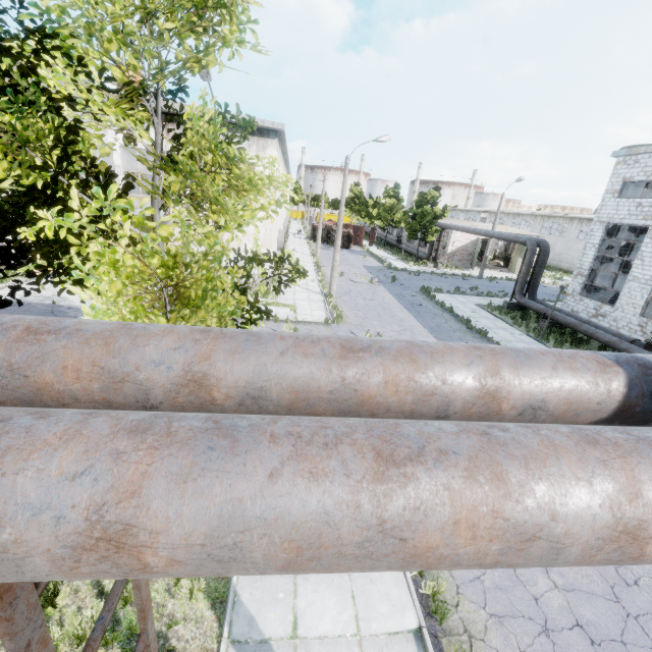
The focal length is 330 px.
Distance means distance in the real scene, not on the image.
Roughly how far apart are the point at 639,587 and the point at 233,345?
9.23 m

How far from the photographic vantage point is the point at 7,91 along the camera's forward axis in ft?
12.1

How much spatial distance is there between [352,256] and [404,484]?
4240cm

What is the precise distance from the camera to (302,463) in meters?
1.18

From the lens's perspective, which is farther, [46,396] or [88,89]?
[88,89]

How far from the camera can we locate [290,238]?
52.8 meters

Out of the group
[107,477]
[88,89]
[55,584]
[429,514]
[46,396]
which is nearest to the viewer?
[107,477]

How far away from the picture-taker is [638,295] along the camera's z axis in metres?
19.8

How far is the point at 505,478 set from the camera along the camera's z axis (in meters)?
1.25

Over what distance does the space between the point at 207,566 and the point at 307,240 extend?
52.4 meters

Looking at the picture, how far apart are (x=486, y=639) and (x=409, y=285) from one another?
85.2ft

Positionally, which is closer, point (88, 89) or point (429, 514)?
point (429, 514)

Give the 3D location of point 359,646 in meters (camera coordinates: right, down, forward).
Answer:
(0.51, 4.89, 4.97)

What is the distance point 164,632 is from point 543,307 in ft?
79.9

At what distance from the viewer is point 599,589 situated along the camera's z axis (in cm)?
614

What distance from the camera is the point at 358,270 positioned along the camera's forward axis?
33.2 metres

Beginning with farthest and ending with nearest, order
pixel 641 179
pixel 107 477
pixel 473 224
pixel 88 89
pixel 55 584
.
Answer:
1. pixel 473 224
2. pixel 641 179
3. pixel 55 584
4. pixel 88 89
5. pixel 107 477

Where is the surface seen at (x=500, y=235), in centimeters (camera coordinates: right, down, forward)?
(1402, -723, 2616)

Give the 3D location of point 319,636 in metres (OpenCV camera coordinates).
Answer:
(-0.10, 4.79, 5.04)

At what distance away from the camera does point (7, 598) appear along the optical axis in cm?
142

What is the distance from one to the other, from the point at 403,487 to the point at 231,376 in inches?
46.3

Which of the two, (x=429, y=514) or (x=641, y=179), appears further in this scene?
(x=641, y=179)

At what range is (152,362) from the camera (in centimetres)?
190
